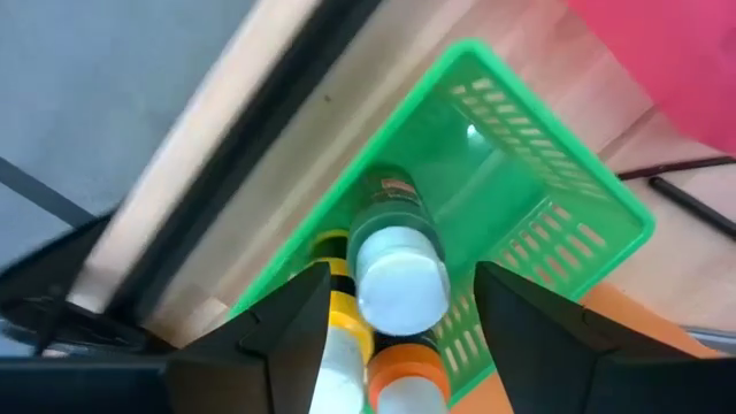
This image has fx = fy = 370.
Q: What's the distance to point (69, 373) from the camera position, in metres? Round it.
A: approximately 0.03 m
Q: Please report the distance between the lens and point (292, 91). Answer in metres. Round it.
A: approximately 0.16 m
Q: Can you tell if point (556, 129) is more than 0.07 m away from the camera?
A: yes
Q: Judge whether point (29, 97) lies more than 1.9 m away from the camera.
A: no
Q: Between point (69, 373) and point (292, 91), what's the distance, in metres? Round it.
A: approximately 0.15 m
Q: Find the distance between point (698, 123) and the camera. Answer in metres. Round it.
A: approximately 0.18 m
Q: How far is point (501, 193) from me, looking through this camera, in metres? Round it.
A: approximately 0.20 m
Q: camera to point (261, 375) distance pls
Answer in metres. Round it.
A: approximately 0.06 m
